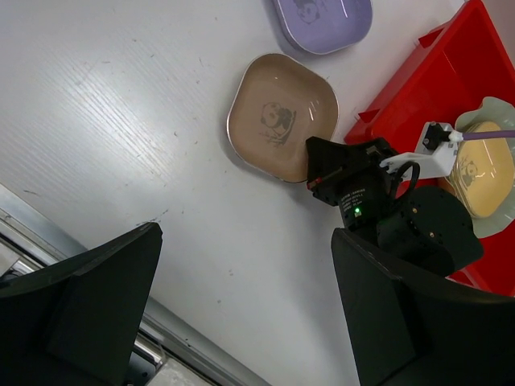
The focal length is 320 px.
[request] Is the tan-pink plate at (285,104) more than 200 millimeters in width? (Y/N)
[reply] N.
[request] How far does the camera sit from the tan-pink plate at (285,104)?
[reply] Approximately 423 millimeters.
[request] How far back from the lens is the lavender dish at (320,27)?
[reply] Approximately 432 millimeters.
